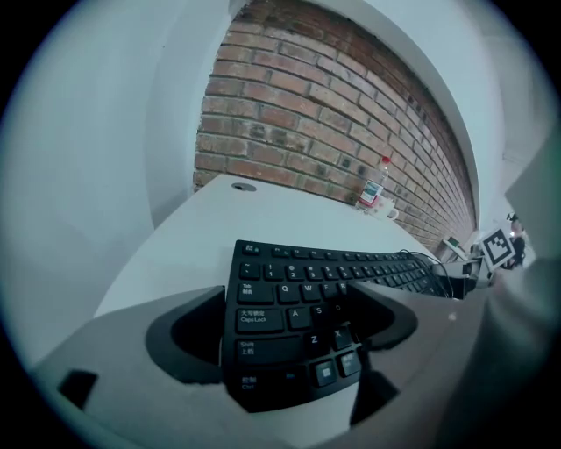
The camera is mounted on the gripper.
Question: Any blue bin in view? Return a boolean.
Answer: false

